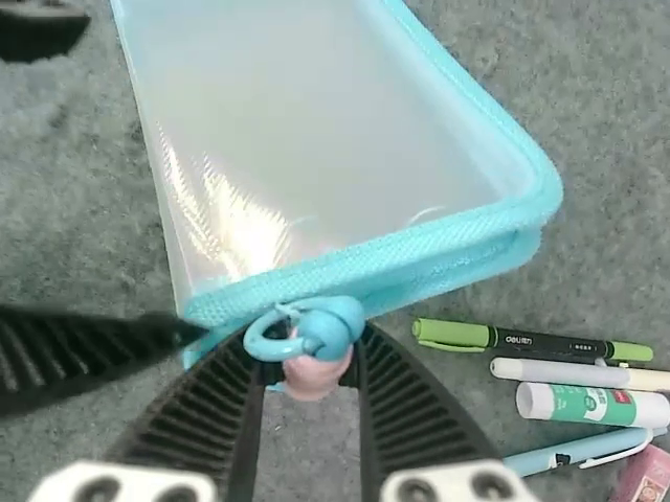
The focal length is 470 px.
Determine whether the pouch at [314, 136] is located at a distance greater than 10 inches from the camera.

No

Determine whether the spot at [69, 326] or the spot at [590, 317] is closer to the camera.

The spot at [69, 326]

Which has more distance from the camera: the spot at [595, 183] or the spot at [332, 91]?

The spot at [595, 183]

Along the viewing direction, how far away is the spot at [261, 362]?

Approximately 4.4 inches

